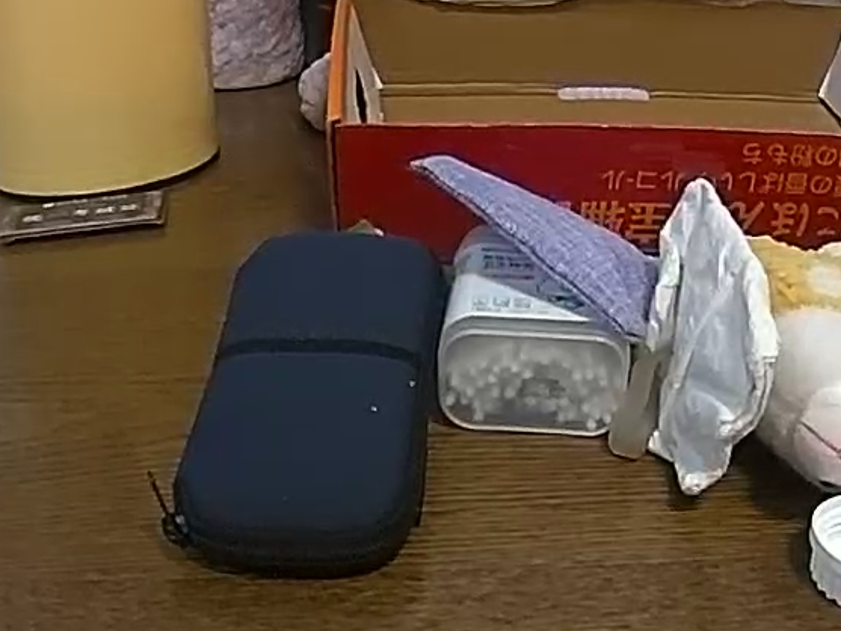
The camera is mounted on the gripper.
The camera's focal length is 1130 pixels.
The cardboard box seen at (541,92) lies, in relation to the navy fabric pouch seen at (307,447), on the right side of it in the image.
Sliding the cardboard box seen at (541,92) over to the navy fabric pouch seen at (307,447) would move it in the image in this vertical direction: down.
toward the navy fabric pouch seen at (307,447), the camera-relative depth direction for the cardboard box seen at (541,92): closer
